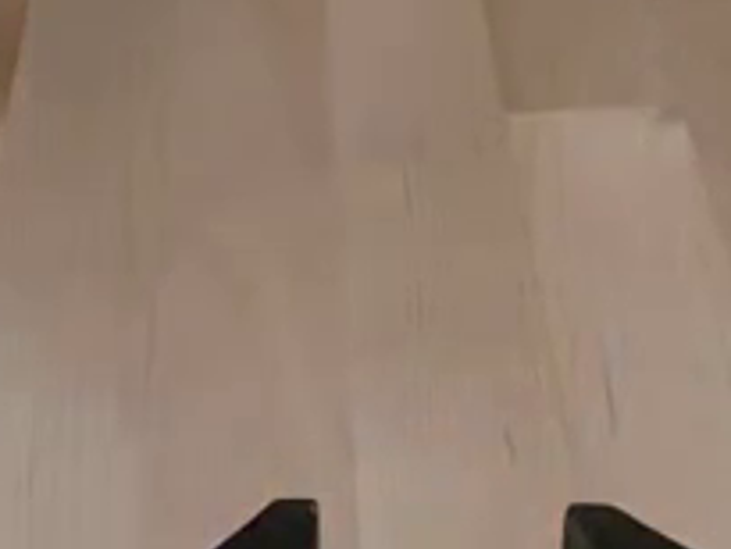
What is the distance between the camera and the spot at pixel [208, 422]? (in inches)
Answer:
approximately 10.2 inches
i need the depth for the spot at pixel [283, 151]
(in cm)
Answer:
approximately 31.4 centimetres
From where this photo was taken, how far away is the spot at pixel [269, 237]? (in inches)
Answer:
approximately 11.6 inches
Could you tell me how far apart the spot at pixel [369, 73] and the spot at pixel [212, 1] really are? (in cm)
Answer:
approximately 6.0 centimetres
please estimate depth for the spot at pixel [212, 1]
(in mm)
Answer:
approximately 359 millimetres
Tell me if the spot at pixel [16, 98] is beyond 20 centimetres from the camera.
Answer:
yes
